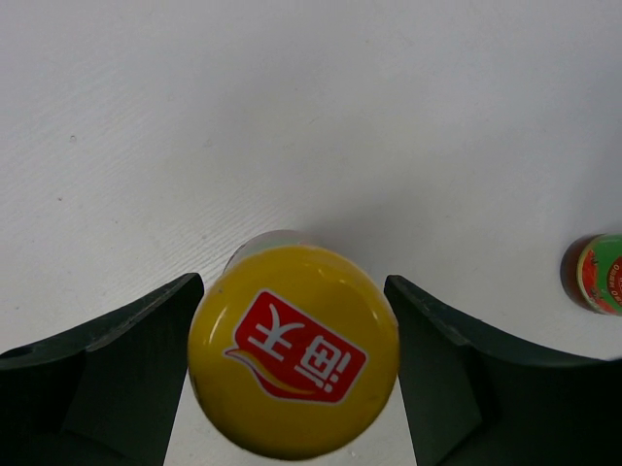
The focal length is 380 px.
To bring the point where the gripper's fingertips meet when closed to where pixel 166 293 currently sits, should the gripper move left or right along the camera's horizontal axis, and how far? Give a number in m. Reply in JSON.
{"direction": "left", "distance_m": 0.039}

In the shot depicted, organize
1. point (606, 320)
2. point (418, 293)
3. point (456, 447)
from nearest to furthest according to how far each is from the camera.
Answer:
point (456, 447) → point (418, 293) → point (606, 320)

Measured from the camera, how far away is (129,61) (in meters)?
0.239

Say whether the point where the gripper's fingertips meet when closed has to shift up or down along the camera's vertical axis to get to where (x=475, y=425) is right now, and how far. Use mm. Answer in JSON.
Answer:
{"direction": "down", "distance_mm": 18}

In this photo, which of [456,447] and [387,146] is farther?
[387,146]

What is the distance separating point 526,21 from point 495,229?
5.85 inches

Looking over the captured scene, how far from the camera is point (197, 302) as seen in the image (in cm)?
14.6

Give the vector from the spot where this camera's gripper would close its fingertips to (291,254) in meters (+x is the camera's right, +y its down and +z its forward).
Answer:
(0.003, -0.015, -0.092)

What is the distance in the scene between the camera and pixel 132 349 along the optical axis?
93 millimetres

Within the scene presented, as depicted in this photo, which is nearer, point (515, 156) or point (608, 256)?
point (608, 256)

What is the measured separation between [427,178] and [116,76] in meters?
0.210

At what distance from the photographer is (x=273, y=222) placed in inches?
9.46

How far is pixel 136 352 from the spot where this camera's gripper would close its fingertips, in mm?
67

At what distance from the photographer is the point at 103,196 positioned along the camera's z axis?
23.3 cm

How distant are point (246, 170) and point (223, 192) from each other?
20 mm

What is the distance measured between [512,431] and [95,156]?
0.829ft

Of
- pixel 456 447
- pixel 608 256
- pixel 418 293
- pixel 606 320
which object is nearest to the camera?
pixel 456 447

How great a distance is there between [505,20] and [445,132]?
9.3 cm

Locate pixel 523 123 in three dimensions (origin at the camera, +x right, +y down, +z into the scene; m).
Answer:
(0.148, -0.079, 0.258)

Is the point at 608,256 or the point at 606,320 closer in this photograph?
the point at 608,256

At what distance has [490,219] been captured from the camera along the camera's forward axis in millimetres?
252

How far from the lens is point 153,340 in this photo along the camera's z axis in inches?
4.13

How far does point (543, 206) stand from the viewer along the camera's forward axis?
255 millimetres

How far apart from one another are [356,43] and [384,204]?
0.110m

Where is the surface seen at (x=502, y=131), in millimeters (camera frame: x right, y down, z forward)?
(133, -73, 256)

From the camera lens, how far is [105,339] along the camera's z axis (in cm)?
8.5

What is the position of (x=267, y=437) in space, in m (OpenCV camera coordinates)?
(-0.006, 0.028, 0.054)
